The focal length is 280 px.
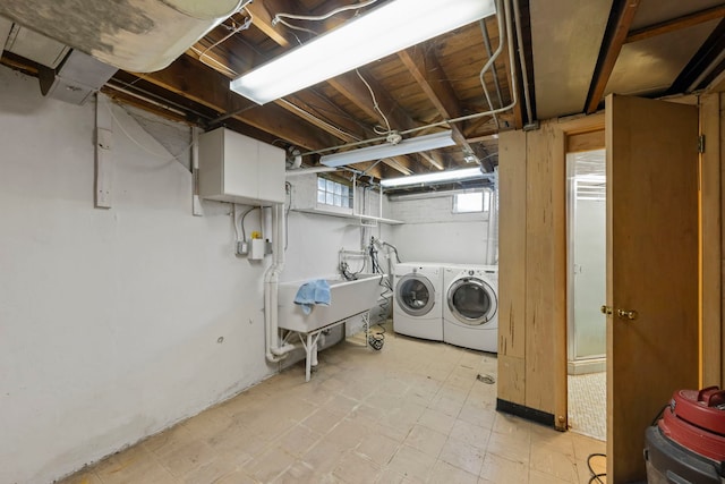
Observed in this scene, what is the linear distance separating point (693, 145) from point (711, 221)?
426mm

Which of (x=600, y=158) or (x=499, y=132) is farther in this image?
(x=600, y=158)

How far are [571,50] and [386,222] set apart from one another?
3.80 meters

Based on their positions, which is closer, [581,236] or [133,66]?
[133,66]

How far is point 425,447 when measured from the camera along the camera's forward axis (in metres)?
1.90

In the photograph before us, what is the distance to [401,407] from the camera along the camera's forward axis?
236 cm

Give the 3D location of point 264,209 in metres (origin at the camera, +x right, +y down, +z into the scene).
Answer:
(-1.00, -0.33, 2.84)

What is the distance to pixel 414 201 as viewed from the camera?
16.8 ft

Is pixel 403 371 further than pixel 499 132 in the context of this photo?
Yes

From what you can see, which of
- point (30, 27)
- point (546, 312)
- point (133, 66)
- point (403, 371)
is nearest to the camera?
point (30, 27)

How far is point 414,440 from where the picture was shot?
6.47 ft

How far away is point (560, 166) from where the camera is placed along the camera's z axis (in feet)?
6.72

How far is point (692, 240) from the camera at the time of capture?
1.50m

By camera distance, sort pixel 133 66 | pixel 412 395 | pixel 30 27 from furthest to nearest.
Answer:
1. pixel 412 395
2. pixel 133 66
3. pixel 30 27

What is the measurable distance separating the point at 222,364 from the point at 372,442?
1449mm

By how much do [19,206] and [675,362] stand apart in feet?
12.0

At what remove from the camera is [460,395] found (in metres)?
2.54

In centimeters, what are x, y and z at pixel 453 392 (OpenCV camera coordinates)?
(85, 140, 259)

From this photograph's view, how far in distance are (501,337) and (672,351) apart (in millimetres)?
958

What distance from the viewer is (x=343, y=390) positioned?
8.61ft

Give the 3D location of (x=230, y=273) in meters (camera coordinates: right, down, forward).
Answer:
(-1.21, 0.29, 2.56)

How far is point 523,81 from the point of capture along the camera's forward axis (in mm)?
1606

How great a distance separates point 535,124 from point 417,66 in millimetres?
1131
